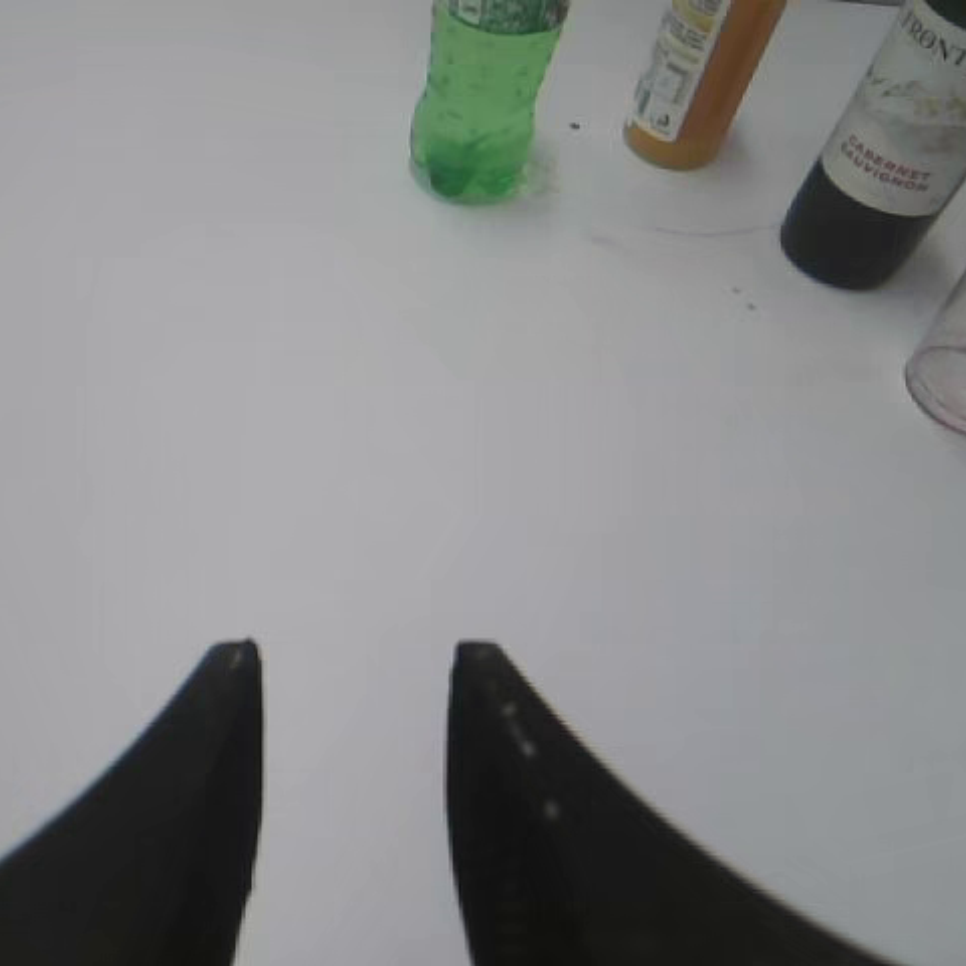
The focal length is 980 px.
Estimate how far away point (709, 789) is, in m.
0.304
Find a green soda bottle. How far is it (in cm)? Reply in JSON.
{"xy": [492, 45], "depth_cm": 40.7}
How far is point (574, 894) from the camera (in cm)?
6.8
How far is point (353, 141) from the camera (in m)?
0.509
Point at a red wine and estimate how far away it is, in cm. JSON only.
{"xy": [900, 151], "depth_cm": 38.8}
